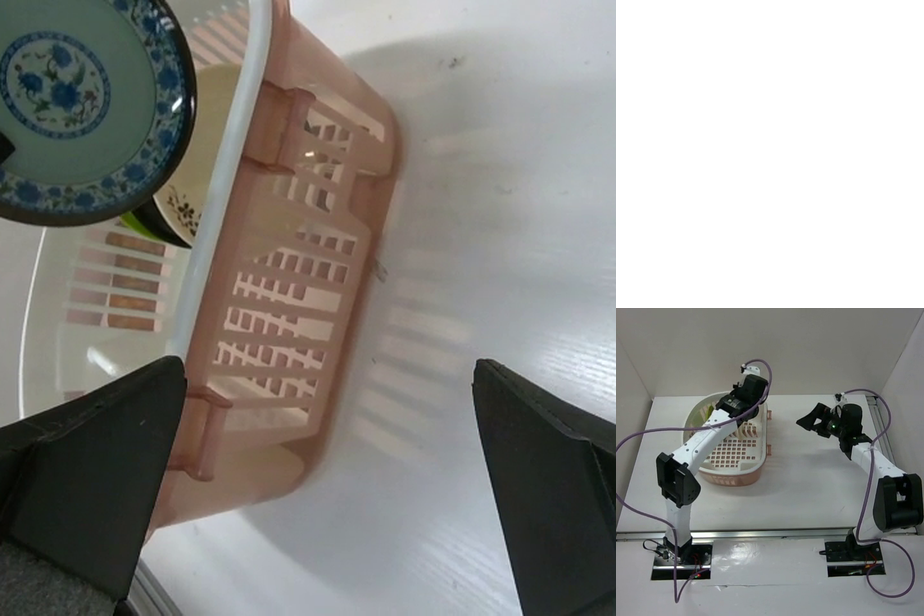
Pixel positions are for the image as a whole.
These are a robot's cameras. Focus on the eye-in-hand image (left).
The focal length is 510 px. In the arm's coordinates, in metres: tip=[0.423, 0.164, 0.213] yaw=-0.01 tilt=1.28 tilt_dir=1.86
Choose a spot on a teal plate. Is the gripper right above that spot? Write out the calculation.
Teal plate: at (59, 90)
Spot straight below the gripper: (575, 410)
Error right in the picture ≈ -0.169 m
Error up in the picture ≈ 0.167 m
Picture right, in the arm's axes = (cos(yaw), sin(yaw)) = (cos(-0.01), sin(-0.01)) = (1.000, -0.010)
Picture up, in the arm's axes = (-sin(yaw), cos(yaw)) = (0.010, 1.000)
Move = error right × picture right + error up × picture up = -0.169 × (1.000, -0.010) + 0.167 × (0.010, 1.000) = (-0.167, 0.169) m
Target = tip + move = (0.423, 0.164) + (-0.167, 0.169) = (0.256, 0.333) m
Length of the move = √((-0.167)² + 0.169²) = 0.238 m
Lined up (within 0.02 m)? 0.238 ≥ 0.02, so no
